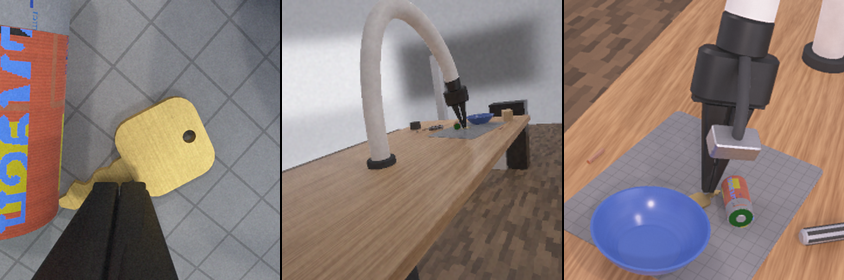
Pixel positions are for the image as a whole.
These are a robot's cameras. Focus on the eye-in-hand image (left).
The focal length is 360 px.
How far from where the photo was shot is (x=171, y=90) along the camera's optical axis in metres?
0.103

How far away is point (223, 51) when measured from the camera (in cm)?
10.2

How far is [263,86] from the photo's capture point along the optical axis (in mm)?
106

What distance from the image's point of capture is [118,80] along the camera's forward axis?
10.1 cm

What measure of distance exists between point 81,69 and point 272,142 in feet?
0.206

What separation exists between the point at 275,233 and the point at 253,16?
7.2 cm

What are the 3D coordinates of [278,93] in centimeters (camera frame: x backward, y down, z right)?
(-10.8, -1.4, 4.2)

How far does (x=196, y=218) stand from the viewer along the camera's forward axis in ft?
0.376

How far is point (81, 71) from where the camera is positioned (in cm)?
9.9

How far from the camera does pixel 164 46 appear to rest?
0.328 ft

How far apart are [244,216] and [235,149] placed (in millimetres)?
24

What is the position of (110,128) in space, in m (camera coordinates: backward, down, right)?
(-0.104, -0.003, -0.009)

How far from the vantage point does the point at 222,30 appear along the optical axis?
101 millimetres
